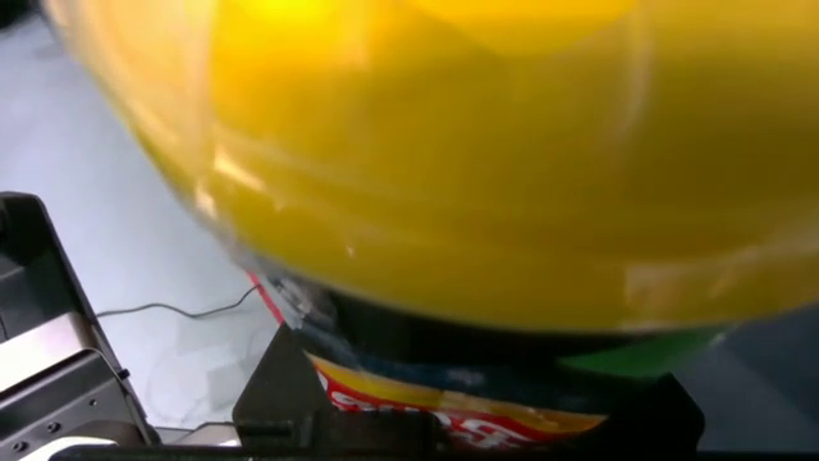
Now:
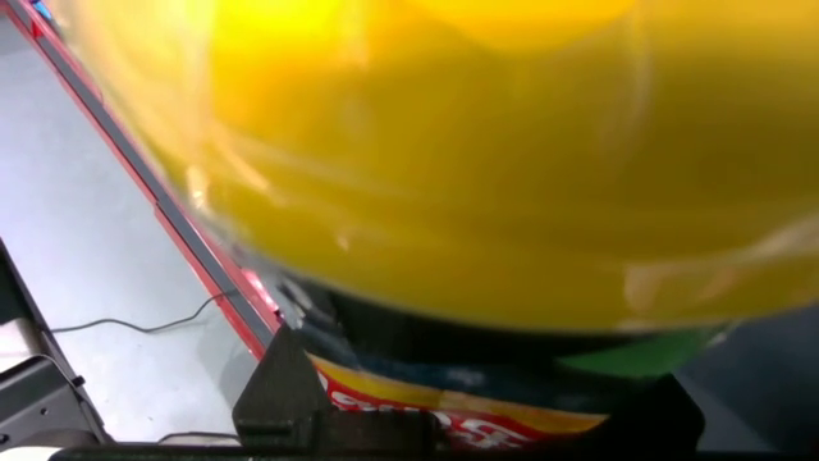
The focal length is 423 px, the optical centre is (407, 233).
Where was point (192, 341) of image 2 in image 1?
[235, 328]
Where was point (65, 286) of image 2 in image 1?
[118, 271]
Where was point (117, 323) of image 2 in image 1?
[165, 307]
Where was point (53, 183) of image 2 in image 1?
[107, 173]
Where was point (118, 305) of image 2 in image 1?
[166, 291]
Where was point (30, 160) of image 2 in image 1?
[87, 151]
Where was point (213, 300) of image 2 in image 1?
[255, 289]
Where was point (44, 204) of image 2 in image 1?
[99, 193]
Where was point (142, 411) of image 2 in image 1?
[188, 393]
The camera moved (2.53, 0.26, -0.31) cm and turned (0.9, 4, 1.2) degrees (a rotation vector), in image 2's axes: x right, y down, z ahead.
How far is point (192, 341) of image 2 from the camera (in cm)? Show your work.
Same point in image 1: (235, 328)
Lens distortion: small
Without the rotation = (235, 328) rotated by (-0.9, -4, -1.2) degrees = (201, 342)
Disparity in x = 201 - 192 = 9 px, too small to triangulate
Estimated depth ≈ 115.7 cm
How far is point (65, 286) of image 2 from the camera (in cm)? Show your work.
Same point in image 1: (118, 271)
Lens distortion: small
Without the rotation = (118, 271) rotated by (-0.9, -4, -1.2) degrees = (73, 287)
Disparity in x = 73 - 65 = 8 px, too small to triangulate
Estimated depth ≈ 122.1 cm
